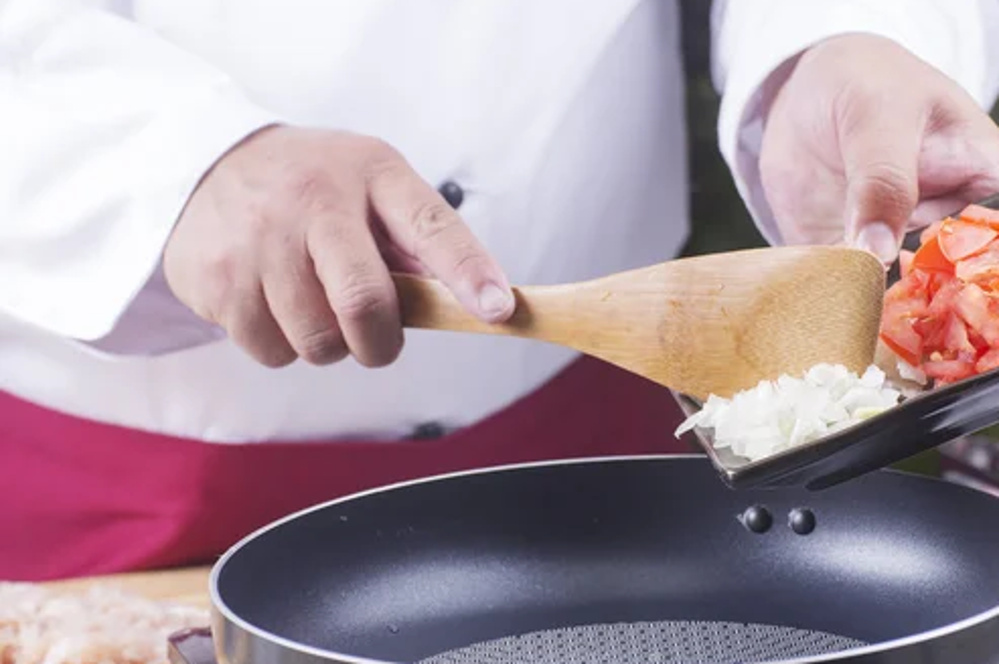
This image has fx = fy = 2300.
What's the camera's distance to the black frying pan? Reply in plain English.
It's 81.1 centimetres away.
